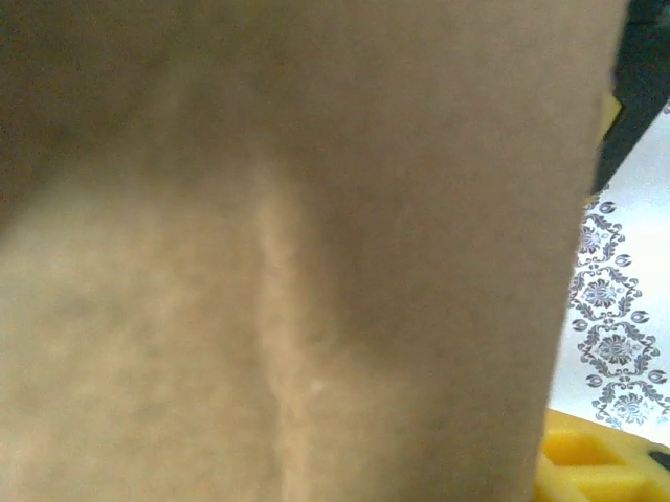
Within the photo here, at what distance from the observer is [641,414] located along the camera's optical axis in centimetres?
40.9

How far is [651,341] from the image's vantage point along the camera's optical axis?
410mm

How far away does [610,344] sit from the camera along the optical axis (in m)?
0.429

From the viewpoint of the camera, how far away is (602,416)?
1.403 feet

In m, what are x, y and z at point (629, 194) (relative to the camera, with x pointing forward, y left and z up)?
(0.431, -0.312, 0.065)

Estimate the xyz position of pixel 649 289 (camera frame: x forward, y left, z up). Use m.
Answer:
(0.414, -0.320, -0.034)

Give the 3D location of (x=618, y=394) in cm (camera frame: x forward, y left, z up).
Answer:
(42.2, -29.3, -14.4)

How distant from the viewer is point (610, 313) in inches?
17.00

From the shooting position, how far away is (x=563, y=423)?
0.240 feet

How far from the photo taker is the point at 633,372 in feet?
1.364

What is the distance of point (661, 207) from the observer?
0.415 meters

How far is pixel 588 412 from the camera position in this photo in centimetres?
43.5
